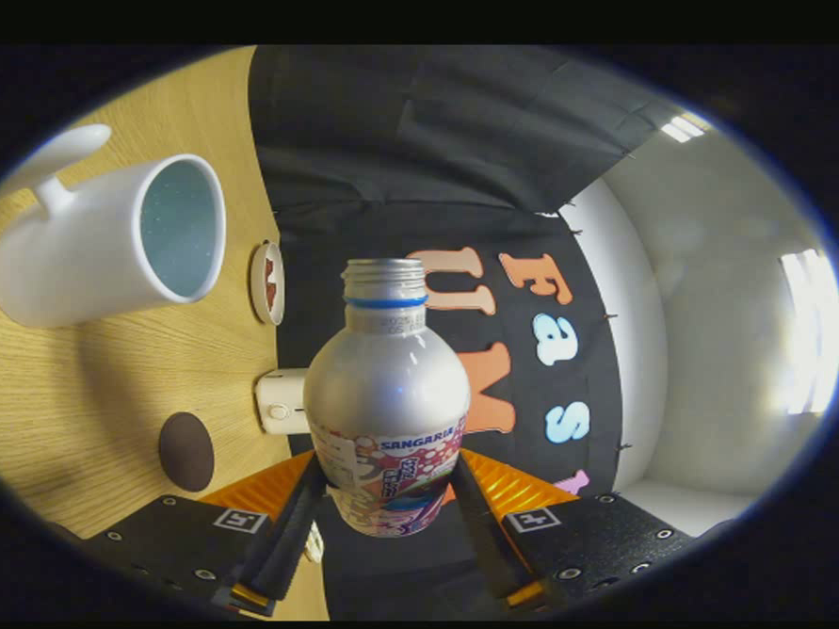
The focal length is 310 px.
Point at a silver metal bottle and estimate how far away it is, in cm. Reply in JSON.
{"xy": [386, 379], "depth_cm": 9.8}
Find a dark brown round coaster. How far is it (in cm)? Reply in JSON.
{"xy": [185, 444], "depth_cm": 22.3}
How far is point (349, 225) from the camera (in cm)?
89.0
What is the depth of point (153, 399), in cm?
18.0
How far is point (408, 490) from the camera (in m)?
0.11
